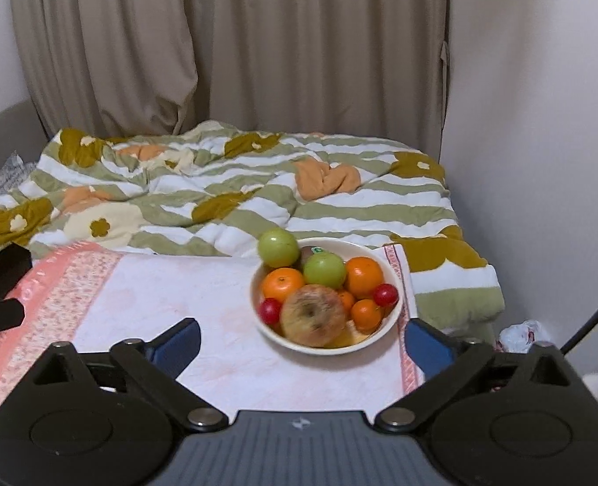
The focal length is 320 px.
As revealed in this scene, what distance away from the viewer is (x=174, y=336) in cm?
10.8

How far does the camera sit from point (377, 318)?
383 millimetres

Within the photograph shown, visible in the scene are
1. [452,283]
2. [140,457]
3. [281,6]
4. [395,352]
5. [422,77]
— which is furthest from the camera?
[422,77]

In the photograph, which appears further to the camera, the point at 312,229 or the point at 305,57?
the point at 305,57

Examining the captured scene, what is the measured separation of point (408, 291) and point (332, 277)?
12.8cm

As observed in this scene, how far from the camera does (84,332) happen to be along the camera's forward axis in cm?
39.1

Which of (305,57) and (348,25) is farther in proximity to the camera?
(305,57)

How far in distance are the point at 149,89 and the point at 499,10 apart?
4.810 ft

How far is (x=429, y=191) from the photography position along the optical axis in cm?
96.7

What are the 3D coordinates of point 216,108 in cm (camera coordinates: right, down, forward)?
(-39.6, -64.3, 144.8)

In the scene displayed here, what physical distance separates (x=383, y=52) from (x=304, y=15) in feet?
1.264

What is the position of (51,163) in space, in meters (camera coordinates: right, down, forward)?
(-1.021, -0.327, 1.044)

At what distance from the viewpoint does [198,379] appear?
34.8cm

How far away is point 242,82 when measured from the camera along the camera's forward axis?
4.522ft

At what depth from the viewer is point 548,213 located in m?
0.625

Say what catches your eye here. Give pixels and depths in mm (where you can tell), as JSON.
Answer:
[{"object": "shallow bowl", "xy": [390, 325], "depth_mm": 365}, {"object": "small green sticker", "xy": [318, 250]}, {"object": "large brownish apple", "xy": [313, 315], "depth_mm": 343}, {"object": "pink-and-white cloth", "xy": [190, 298], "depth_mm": 447}, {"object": "striped quilt", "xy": [251, 184], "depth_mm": 1033}]

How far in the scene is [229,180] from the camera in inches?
41.63

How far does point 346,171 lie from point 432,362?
98.7cm
